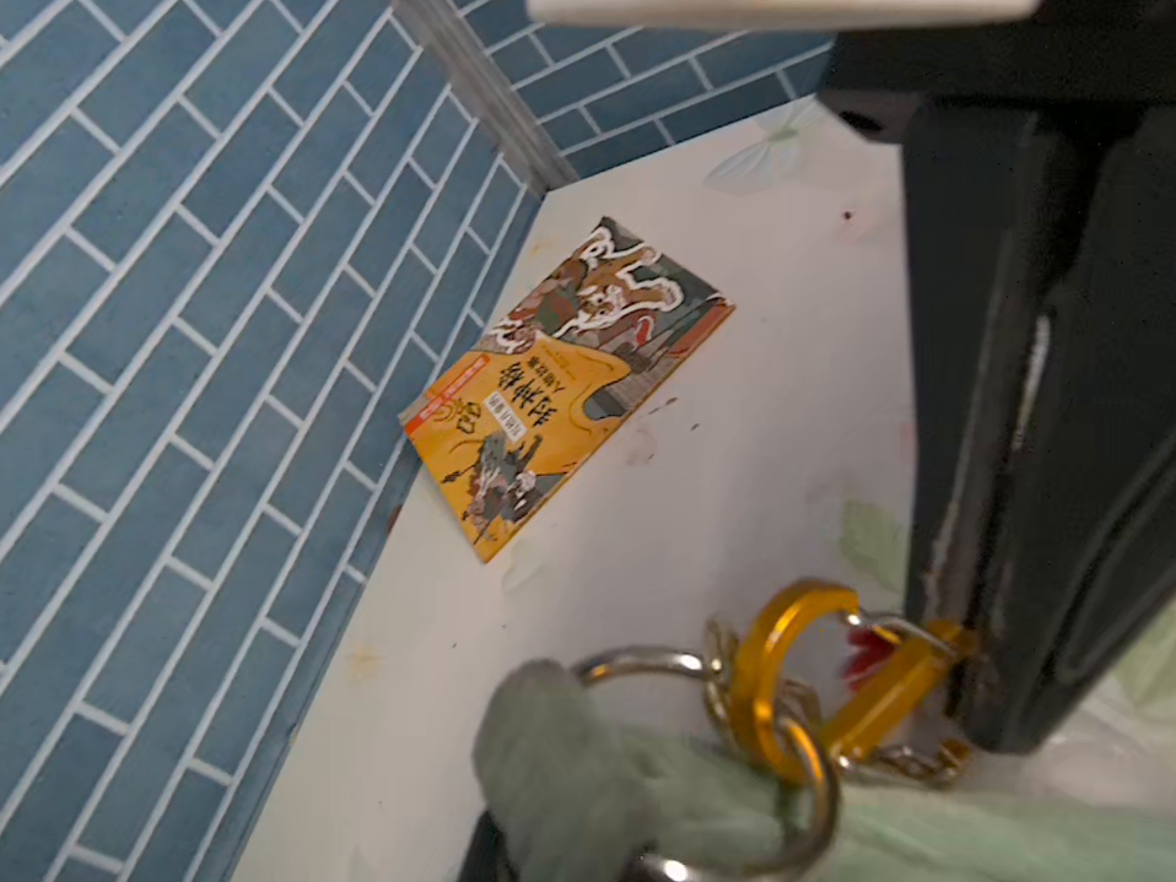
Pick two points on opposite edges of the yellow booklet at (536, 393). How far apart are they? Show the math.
True size ≈ 22.8 cm
Opposite edges: (443, 490), (668, 259)
Size in the image = √((668 - 443)² + (490 - 259)²) = 322 px
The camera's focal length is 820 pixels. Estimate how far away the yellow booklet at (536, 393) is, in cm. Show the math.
Distance from the camera = focal length × true size / size in the image = 820 × 22.8 / 322 = 58.1 cm
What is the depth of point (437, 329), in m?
0.74
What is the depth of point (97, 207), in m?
0.53
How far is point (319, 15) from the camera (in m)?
0.68
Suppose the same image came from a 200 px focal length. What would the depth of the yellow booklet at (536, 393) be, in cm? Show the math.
Distance from the camera = focal length × true size / size in the image = 200 × 22.8 / 322 = 14.2 cm
